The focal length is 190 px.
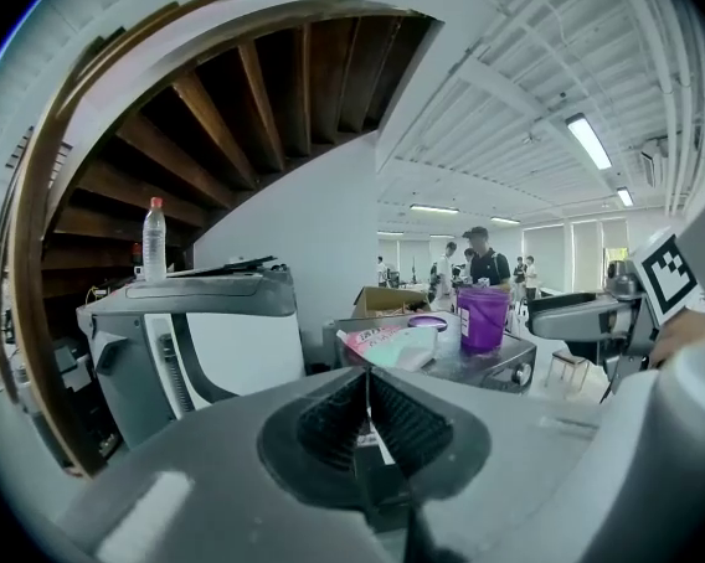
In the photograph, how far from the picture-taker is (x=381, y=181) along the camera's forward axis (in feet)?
9.677

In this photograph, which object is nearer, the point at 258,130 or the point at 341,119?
the point at 258,130

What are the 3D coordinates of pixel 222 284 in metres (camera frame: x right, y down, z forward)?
(-0.324, 0.010, 0.422)

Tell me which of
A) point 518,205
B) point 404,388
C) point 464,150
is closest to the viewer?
point 404,388

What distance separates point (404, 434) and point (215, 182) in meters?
1.613

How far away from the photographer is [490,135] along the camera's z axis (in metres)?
1.438

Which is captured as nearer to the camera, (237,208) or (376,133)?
(237,208)

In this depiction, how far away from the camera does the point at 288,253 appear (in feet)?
5.128

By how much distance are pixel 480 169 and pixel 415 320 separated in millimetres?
2906

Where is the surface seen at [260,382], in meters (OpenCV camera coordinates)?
(-0.229, 0.249, 0.411)

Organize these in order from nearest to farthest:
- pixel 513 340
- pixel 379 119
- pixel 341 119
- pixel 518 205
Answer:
pixel 513 340 → pixel 341 119 → pixel 379 119 → pixel 518 205

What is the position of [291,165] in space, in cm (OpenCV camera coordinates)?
(-54.9, -100.7, 144.2)

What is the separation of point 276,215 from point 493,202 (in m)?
4.401

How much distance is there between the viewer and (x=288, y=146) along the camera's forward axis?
1.279 m

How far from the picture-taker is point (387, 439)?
88 millimetres

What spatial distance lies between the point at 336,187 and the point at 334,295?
0.995 meters

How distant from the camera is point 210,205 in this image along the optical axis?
1.256m

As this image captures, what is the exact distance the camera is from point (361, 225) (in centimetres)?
171.7

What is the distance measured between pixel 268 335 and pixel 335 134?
1.692 metres

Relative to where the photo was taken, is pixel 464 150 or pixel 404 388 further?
pixel 464 150

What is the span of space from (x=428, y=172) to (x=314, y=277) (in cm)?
240.1

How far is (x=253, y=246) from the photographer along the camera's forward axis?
1.484m

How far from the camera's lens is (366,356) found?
1.435 feet
